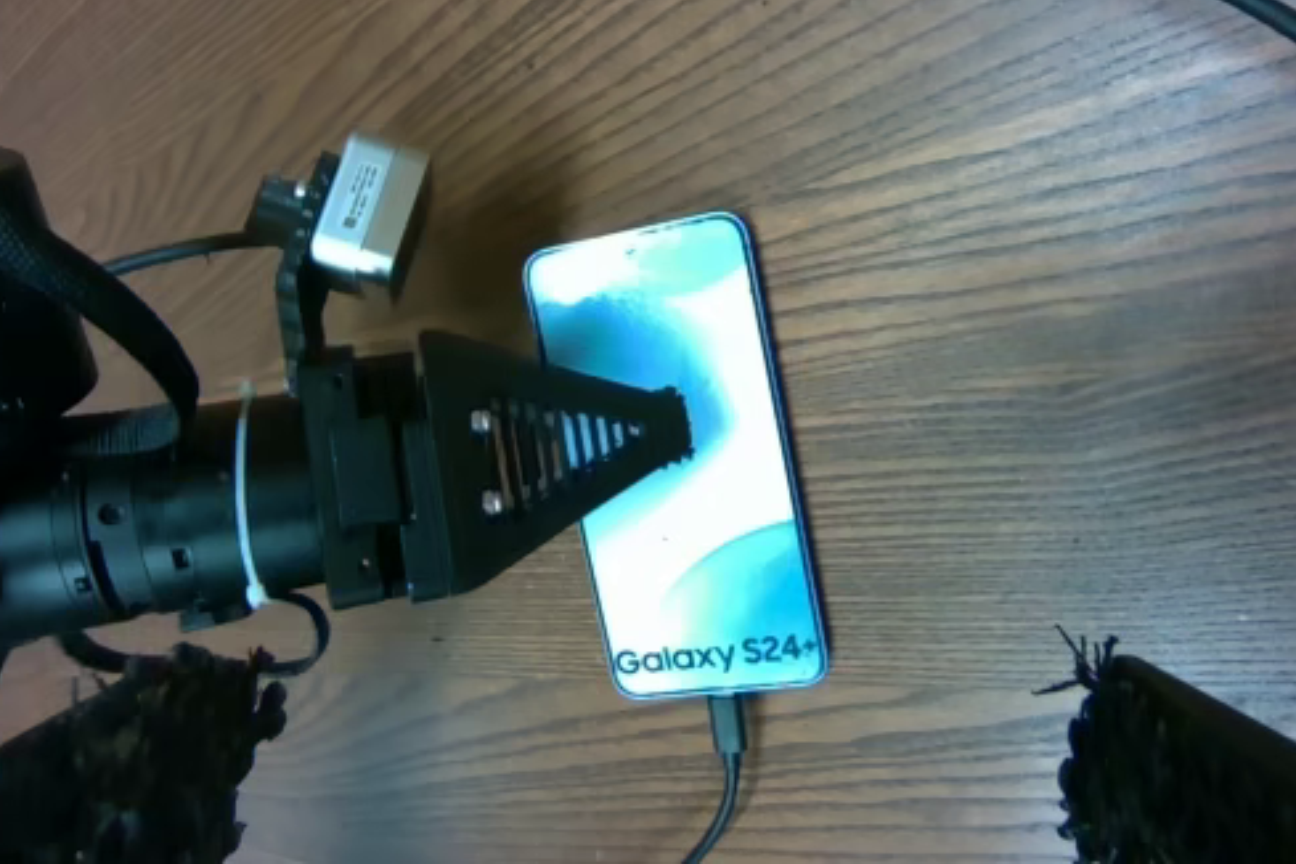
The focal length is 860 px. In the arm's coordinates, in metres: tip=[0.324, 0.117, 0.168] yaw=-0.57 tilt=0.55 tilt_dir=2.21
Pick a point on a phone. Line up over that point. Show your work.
Phone: pixel (648, 292)
Going straight down, the gripper lands at: (989, 378)
Offset right in the image ≈ -0.111 m
Offset up in the image ≈ 0.017 m
Image right, in the arm's axes = (cos(yaw), sin(yaw)) = (cos(-0.57), sin(-0.57)) = (0.842, -0.540)
Image up, in the arm's axes = (-sin(yaw), cos(yaw)) = (0.540, 0.842)
Move = offset right × image right + offset up × image up = -0.111 × (0.842, -0.540) + 0.017 × (0.540, 0.842) = (-0.084, 0.074) m
New position = tip + move = (0.324, 0.117) + (-0.084, 0.074) = (0.240, 0.191) m
Length of the move = √((-0.084)² + 0.074²) = 0.112 m
Lined up before moving (within 0.02 m)? 0.112 ≥ 0.02, so no
